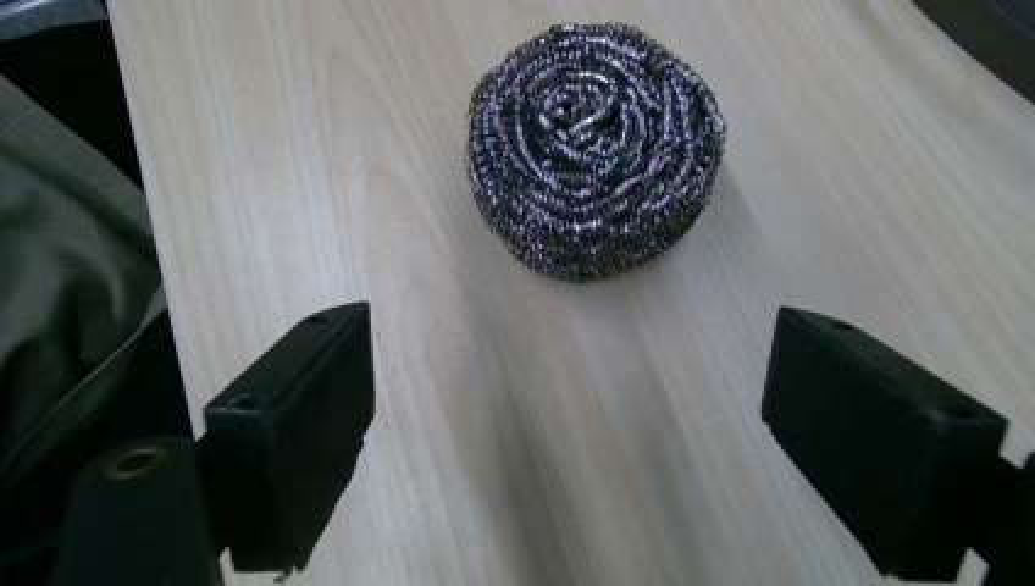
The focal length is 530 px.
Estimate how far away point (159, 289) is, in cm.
26.7
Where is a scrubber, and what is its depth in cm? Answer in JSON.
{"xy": [594, 147], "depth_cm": 11.2}
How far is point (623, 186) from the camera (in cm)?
11.1
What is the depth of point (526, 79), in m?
0.119
